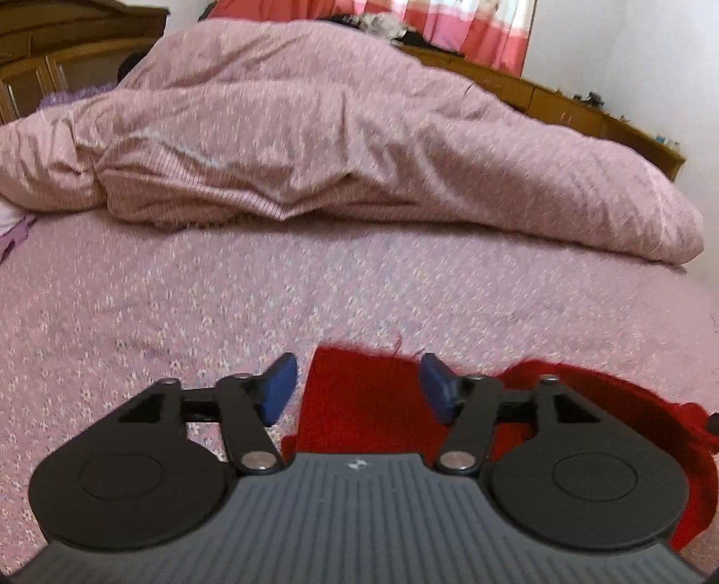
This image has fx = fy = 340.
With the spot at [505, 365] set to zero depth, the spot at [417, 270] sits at 101 mm.
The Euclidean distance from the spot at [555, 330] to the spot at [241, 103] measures 530 mm.
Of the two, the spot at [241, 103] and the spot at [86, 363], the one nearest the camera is the spot at [86, 363].
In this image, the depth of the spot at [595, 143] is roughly 580 mm.
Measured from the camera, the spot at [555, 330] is 369 mm away.
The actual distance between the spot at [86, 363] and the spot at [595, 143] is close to 960 mm.
